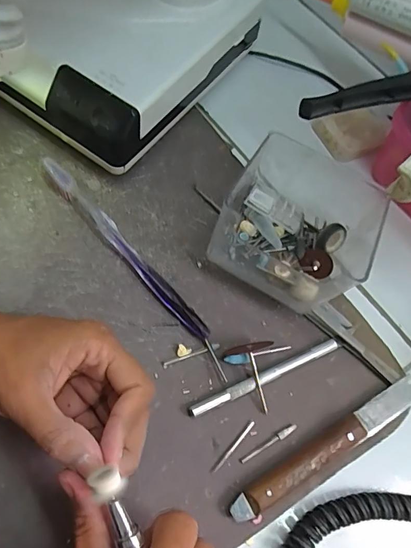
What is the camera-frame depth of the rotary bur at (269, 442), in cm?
26.5
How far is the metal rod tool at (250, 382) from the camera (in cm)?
28.0
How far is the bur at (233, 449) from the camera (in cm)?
26.4
